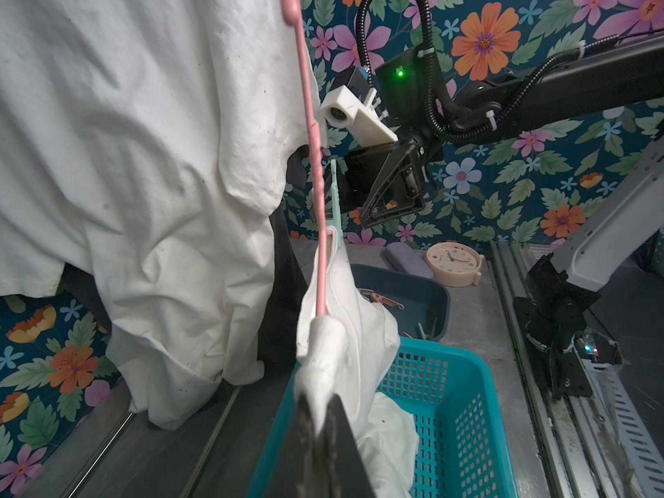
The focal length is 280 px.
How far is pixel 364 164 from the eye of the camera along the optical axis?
32.8cm

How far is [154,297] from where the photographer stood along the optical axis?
323 millimetres

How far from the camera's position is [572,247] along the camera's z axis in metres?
0.417

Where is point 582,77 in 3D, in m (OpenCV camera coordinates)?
(0.251, -0.162, 0.287)

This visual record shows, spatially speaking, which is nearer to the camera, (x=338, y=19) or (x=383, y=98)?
(x=383, y=98)

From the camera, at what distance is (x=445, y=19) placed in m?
0.569

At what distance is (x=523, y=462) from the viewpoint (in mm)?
387

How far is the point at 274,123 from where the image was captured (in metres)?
0.295

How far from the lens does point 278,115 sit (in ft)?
0.991

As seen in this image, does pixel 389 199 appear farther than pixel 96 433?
No

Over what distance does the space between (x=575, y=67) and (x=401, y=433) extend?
0.448 meters

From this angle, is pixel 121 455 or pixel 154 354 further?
pixel 121 455

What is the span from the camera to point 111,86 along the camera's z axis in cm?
24.3

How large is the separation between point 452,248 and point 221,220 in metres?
0.616

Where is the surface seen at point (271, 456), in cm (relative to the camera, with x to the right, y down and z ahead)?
(-7.2, 22.9, 32.5)

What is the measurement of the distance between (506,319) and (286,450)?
0.646m

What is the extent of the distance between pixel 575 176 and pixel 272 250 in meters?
0.740

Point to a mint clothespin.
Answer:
(335,209)
